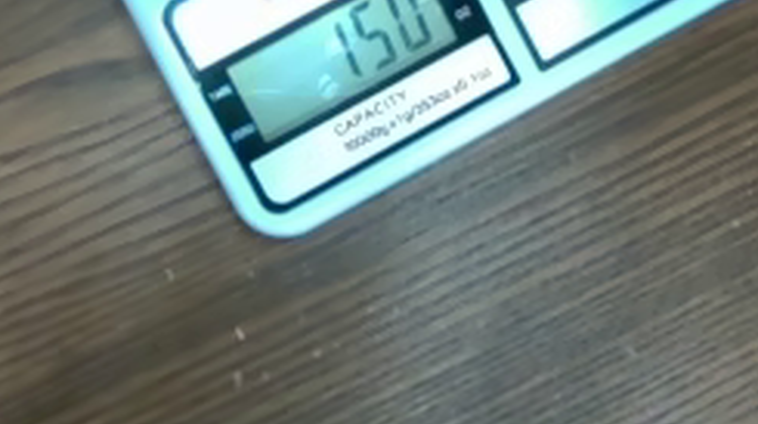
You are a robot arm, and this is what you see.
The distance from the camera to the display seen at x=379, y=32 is 9 in.
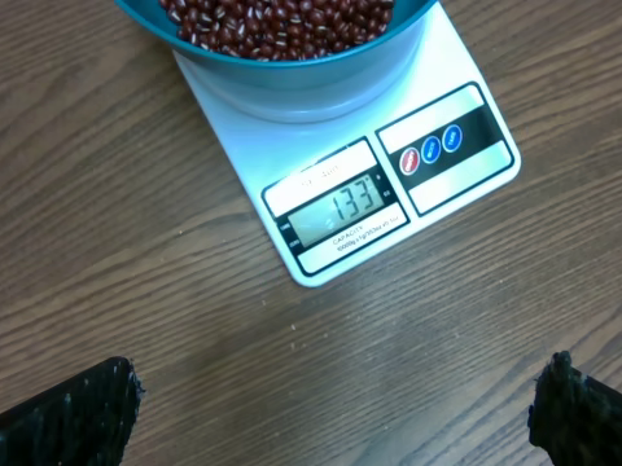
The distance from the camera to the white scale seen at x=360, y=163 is 9 in.
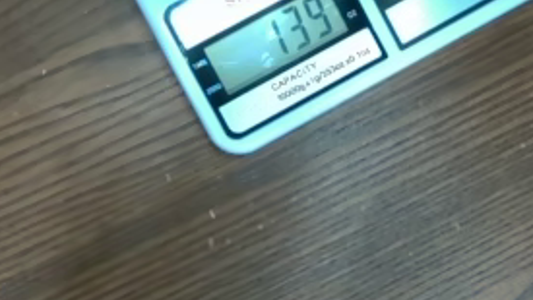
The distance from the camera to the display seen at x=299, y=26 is 9 in.
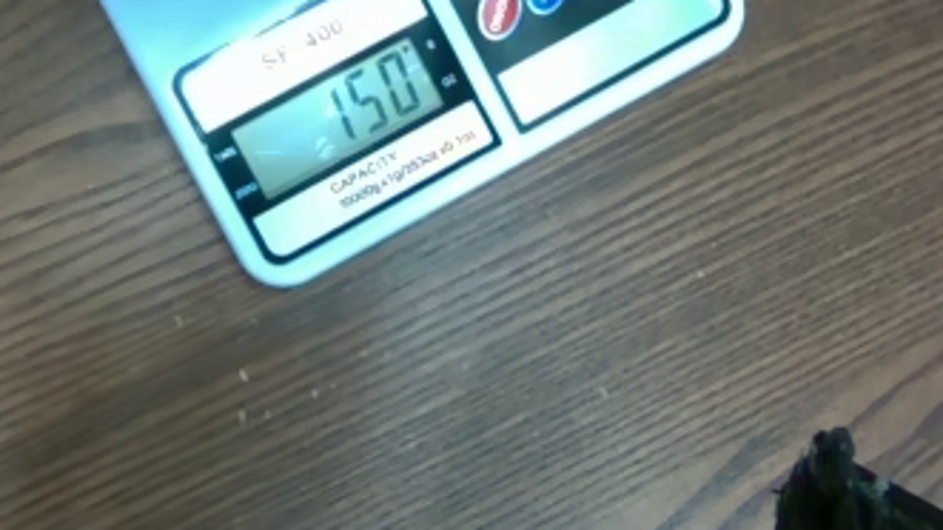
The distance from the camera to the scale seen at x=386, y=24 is 9 in.
